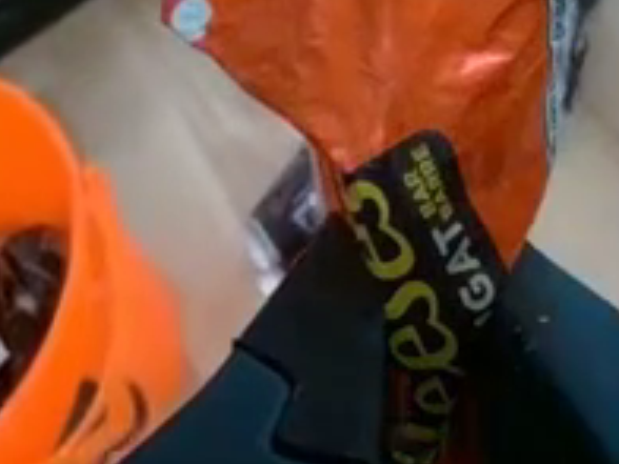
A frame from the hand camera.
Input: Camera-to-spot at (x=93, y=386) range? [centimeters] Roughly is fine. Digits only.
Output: 33
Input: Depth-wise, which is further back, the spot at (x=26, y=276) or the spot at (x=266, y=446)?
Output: spot at (x=26, y=276)
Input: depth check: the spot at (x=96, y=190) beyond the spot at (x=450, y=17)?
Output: Yes
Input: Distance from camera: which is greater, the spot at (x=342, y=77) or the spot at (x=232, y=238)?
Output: spot at (x=232, y=238)
